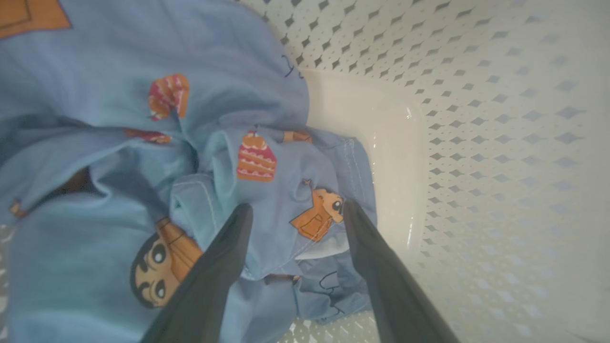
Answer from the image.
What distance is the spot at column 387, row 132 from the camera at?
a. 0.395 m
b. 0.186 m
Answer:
b
